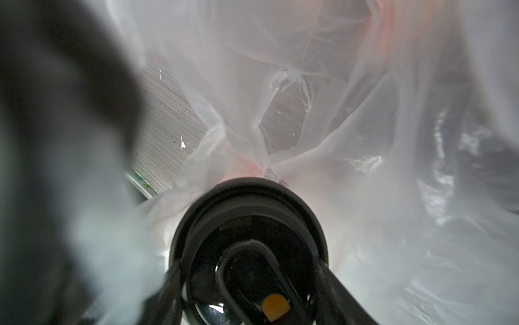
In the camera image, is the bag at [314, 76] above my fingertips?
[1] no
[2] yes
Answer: 2
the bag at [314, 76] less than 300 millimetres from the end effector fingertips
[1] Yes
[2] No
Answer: 1
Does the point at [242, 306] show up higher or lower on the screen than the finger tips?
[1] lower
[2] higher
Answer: 1
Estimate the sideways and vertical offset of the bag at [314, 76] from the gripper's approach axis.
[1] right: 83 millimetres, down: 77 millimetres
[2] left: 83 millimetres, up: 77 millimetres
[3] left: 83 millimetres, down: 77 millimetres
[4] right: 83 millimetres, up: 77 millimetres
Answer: 4
